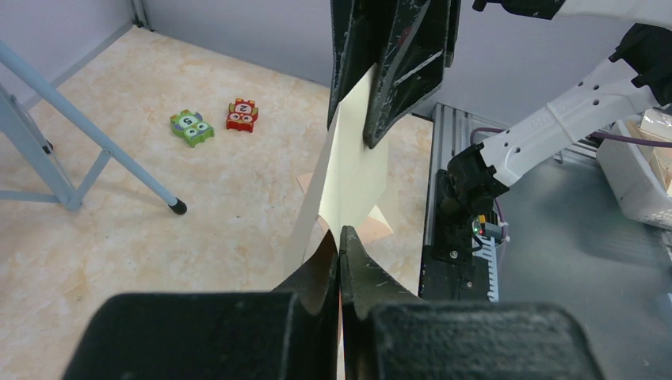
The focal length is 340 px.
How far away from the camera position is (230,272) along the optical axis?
486 millimetres

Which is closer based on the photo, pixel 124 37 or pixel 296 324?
pixel 296 324

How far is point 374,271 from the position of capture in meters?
0.099

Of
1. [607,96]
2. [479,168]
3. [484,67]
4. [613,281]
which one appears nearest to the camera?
[607,96]

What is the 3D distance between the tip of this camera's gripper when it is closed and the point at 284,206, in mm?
430

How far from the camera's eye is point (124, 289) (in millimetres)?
444

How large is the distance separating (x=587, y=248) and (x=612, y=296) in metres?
0.093

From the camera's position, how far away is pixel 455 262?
56.7cm

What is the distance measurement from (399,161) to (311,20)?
355mm

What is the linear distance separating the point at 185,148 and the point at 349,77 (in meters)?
0.486

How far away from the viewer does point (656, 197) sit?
630 millimetres

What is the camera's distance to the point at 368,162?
0.678 feet

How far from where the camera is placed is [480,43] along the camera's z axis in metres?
0.691

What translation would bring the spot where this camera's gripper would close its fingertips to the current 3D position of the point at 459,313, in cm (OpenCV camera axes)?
(1.2, -0.7, -11.6)

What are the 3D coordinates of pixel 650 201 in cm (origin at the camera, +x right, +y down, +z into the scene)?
(58.8, 2.2, 64.5)

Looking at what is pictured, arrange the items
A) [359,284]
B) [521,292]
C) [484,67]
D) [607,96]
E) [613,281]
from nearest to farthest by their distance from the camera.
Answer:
[359,284]
[607,96]
[521,292]
[613,281]
[484,67]

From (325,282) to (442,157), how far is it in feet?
2.189

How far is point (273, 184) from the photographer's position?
1.935 ft

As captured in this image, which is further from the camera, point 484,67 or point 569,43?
point 484,67

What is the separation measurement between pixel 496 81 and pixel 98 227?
0.788m

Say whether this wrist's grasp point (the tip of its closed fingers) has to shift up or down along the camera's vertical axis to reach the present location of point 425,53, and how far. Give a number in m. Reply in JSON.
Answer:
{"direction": "up", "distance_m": 0.104}

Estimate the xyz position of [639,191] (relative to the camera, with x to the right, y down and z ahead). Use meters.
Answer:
(0.585, 0.004, 0.665)

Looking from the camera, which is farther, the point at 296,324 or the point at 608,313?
the point at 608,313

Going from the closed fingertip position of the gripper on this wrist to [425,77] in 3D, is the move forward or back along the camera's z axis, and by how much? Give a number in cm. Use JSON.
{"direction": "forward", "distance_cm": 7.1}

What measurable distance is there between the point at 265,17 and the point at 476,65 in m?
0.467

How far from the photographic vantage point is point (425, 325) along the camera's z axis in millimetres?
33

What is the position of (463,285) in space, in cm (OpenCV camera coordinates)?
(19.5, 15.2, 54.5)
